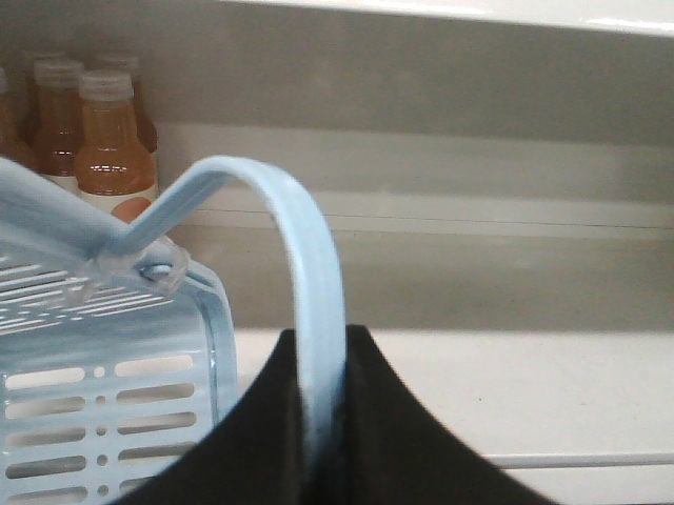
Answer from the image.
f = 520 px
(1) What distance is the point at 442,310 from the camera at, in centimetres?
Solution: 53 centimetres
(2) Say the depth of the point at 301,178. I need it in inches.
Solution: 24 inches
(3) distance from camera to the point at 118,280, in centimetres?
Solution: 18 centimetres
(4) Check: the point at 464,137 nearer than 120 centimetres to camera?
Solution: yes
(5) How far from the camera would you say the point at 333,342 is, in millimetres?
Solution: 95 millimetres
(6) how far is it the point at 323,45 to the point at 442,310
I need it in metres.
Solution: 0.30 metres
